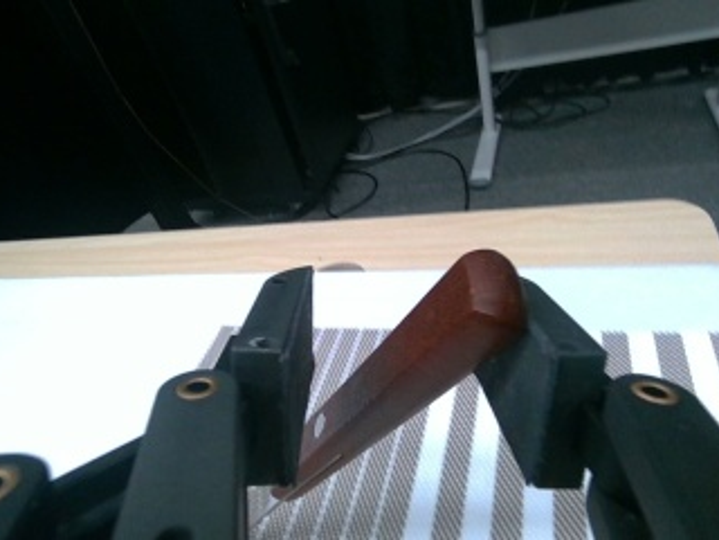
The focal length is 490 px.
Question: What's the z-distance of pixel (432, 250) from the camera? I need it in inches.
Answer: 14.3 in

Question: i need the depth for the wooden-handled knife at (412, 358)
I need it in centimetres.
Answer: 9.0 cm

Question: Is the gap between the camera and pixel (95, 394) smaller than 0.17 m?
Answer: no

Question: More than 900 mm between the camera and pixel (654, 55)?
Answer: yes

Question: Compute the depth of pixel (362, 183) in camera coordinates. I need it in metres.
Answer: 1.851 m

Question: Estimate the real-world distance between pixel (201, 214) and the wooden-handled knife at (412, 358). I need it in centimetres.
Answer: 174.0 cm

